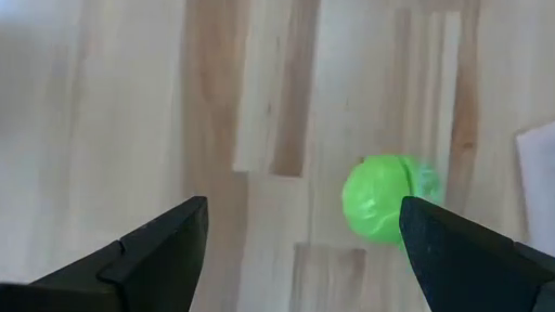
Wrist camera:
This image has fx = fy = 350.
Query: Distance of the green ball at pixel 382,198 from the lens?
Result: I'd say 18.5 cm.
Query: What's the depth to the spot at pixel 274,249?
Result: Close to 22.4 cm.
Query: Tell me the distance from the viewpoint to the spot at pixel 93,129.
Result: Maybe 23.6 cm.
Query: the camera and the spot at pixel 479,27 less than 51 cm apart?
Result: Yes
Query: What's the distance to the spot at pixel 255,172 from the camera position?
Result: Approximately 22.7 cm.
Query: How far into the scene is the spot at pixel 326,164, counting from the camera?
Result: Around 22.4 cm.
